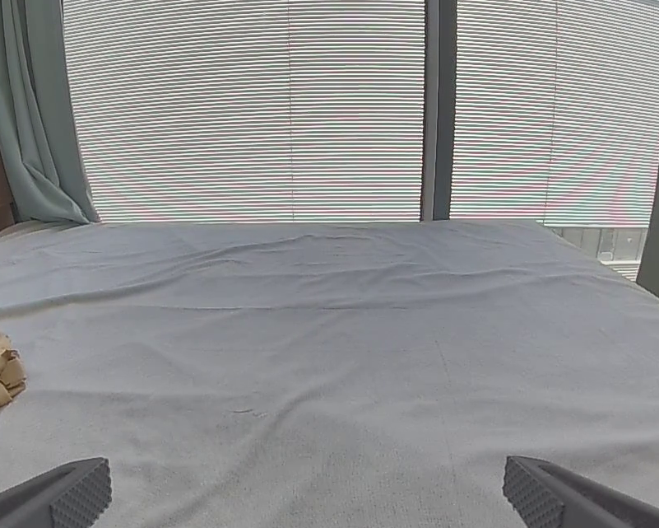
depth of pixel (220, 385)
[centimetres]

57 cm.

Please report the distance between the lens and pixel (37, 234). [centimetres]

126 cm.

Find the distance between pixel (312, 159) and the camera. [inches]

59 in.

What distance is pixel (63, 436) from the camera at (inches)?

18 in.

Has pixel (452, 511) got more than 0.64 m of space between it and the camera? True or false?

False.

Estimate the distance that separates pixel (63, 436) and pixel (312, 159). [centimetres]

123 cm.

